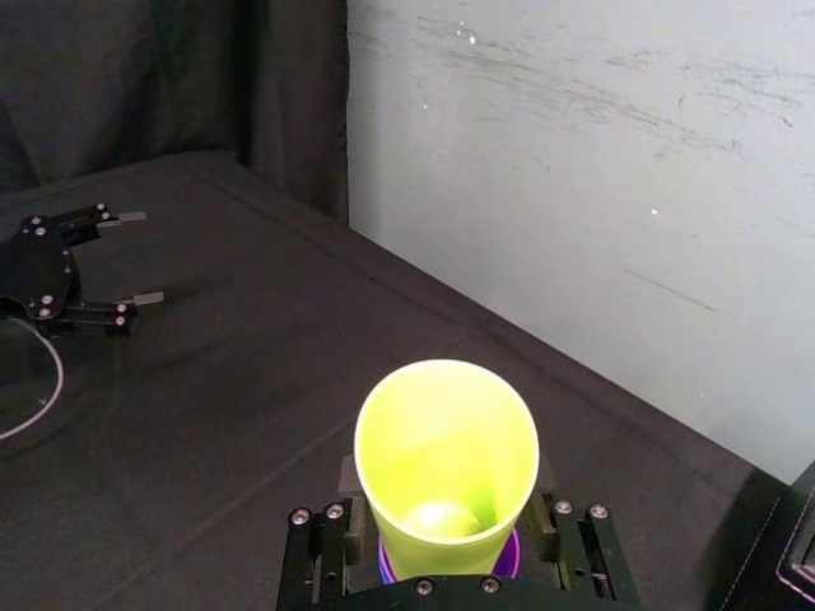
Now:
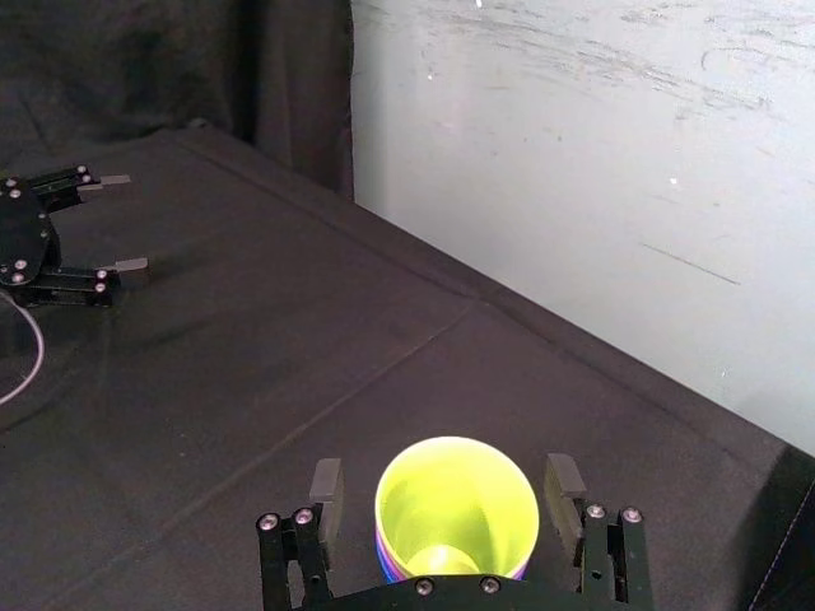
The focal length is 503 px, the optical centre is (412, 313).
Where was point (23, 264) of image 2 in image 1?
[49, 299]
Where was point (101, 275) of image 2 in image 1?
[121, 309]
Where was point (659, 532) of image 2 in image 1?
[636, 549]
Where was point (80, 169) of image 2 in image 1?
[100, 207]
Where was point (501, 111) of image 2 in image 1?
[492, 141]
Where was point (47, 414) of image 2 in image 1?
[64, 436]
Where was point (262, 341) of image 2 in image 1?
[267, 366]
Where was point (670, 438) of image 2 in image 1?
[647, 461]
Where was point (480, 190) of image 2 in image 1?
[472, 214]
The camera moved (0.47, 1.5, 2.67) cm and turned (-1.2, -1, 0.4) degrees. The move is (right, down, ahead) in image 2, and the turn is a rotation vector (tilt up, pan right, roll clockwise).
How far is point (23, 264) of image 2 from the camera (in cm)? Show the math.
Same point in image 1: (49, 299)
Lens distortion: small
Corrected for the turn = (49, 299) rotated by (1.2, 1, -0.4) degrees = (62, 291)
Shift in x = 62 - 23 = 39 px
Pixels from centre = 62 - 412 = -350 px
Depth = (focal length × move right - pixels from centre × move ahead) / shift = (503 × 0.47 - (-350) × 2.67) / 39 = (236.41 - (-934.5)) / 39 = 1170.91 / 39 = 30.0 cm
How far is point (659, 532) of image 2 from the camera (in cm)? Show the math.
Same point in image 1: (636, 549)
Lens distortion: small
Corrected for the turn = (636, 549) rotated by (1.2, 1, -0.4) degrees = (646, 536)
Shift in x = 646 - 659 = -13 px
Pixels from centre = 646 - 412 = 234 px
Depth = (focal length × move right - pixels from centre × move ahead) / shift = (503 × 0.47 - 234 × 2.67) / (-13) = (236.41 - 624.78) / (-13) = -388.37 / (-13) = 29.9 cm
